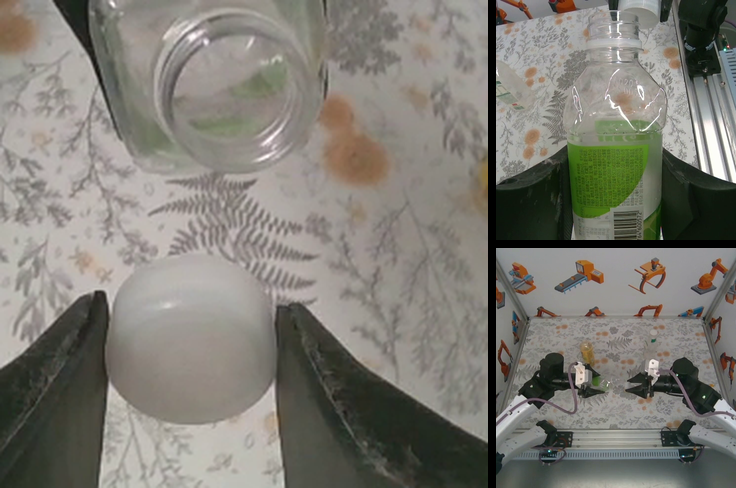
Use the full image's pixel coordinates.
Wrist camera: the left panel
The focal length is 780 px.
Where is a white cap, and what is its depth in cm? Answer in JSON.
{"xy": [192, 336], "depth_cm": 13.6}
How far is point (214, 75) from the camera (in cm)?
17.2
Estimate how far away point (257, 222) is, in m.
0.51
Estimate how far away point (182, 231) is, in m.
0.50
